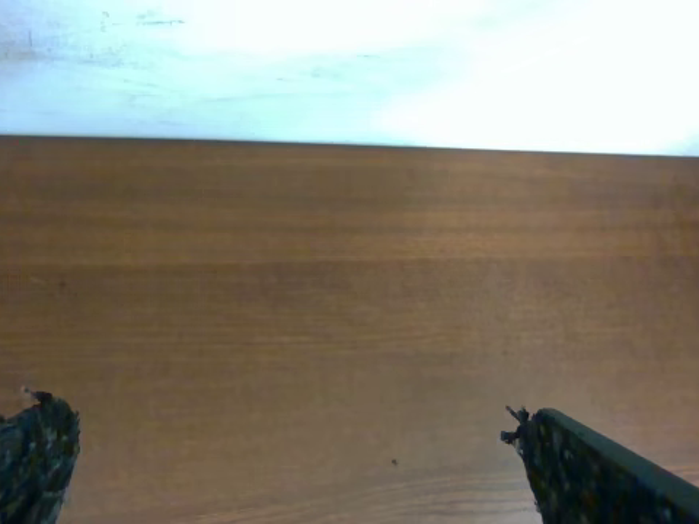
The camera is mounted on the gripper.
Say which is more distant from the camera: the spot at pixel (x=589, y=486) or the spot at pixel (x=498, y=184). Answer: spot at pixel (x=498, y=184)
Work out how much farther the spot at pixel (x=490, y=270) lies from the camera than the spot at pixel (x=222, y=395) does. Give it in m. Round it. Answer: 0.12
What's the camera depth reading for the spot at pixel (x=548, y=316) in m? Round it. Answer: 0.58
Is the spot at pixel (x=501, y=419) nearer than 0.3 m to the camera or not? Answer: No.
Depth of the spot at pixel (x=363, y=79) from the viewer in m? Round it. Answer: 0.47
